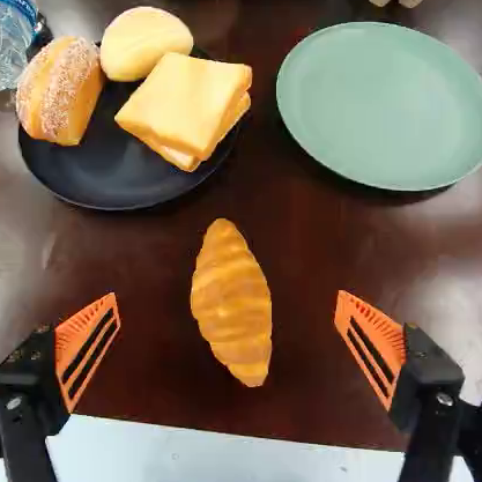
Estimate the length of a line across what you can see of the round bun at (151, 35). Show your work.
True span ≈ 10.3 cm
Edges: (101, 62), (180, 20)
Span in the image = √((180 − 101)² + (62 − 20)²) = 89 px
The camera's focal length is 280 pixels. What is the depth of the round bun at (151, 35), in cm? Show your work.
Distance from the camera = focal length × true span ÷ span in the image = 280 × 10.3 ÷ 89 = 32.4 cm
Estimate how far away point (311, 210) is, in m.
0.29
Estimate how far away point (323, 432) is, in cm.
22.3
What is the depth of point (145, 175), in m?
0.30
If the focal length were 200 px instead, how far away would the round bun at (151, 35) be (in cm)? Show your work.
Distance from the camera = focal length × true span ÷ span in the image = 200 × 10.3 ÷ 89 = 23.1 cm
